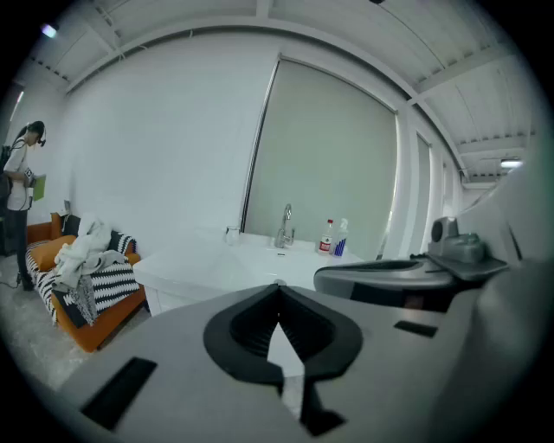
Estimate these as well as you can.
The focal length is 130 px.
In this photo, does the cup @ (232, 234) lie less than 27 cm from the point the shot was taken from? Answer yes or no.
no
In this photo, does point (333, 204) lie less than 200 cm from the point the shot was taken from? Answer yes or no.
yes
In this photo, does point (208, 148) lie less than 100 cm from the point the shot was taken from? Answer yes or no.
yes
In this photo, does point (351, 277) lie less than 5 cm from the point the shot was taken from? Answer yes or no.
no
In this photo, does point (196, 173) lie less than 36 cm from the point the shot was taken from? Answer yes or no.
no
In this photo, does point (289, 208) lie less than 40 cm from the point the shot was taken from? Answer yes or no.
no
